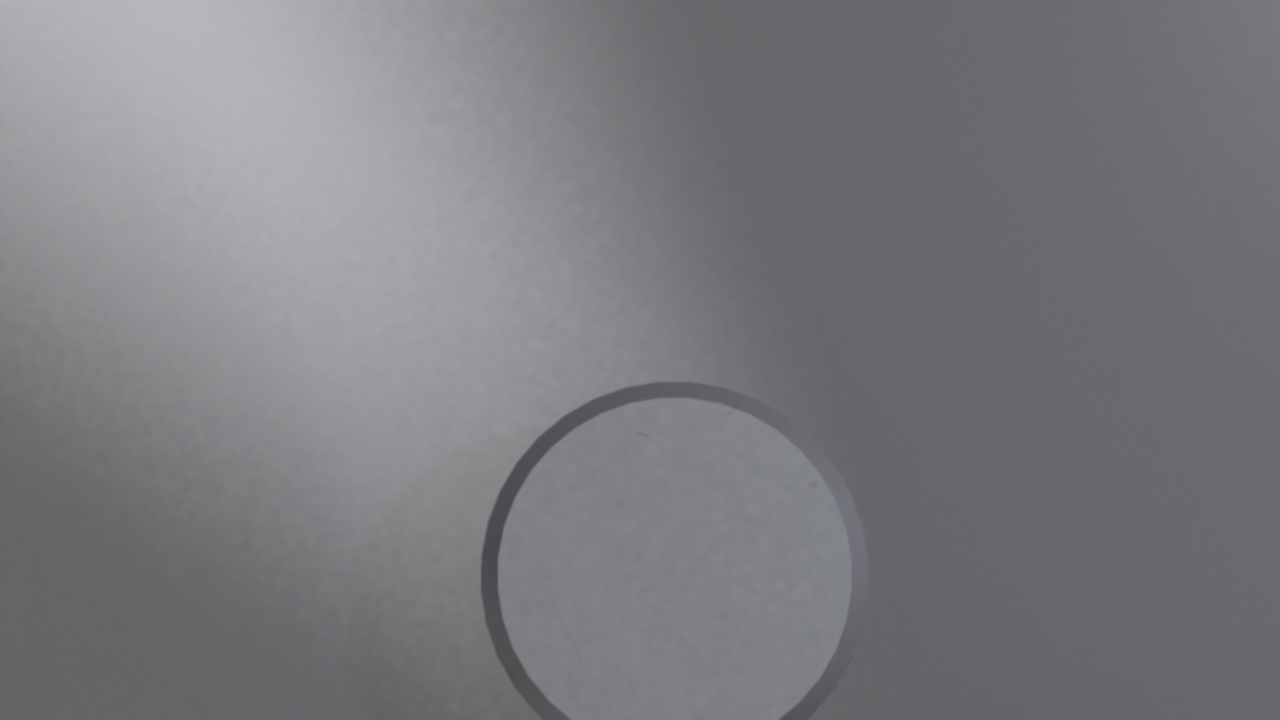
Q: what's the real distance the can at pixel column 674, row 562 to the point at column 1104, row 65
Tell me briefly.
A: Approximately 16.1 cm.
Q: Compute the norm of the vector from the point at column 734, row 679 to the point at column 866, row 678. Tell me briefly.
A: Close to 4.7 cm.
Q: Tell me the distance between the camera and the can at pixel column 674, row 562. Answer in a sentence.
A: I'd estimate 49.6 cm.
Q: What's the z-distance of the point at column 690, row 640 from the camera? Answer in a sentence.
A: The point at column 690, row 640 sits about 49.4 cm away.
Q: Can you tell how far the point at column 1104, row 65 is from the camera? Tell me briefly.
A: About 54.4 cm from the camera.
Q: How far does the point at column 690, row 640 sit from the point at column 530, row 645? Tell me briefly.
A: About 3.5 cm apart.
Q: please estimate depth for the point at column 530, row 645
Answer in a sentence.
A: Its depth is about 49.4 cm.
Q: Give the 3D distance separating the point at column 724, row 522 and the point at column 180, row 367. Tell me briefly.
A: Straight line: 13.8 cm.
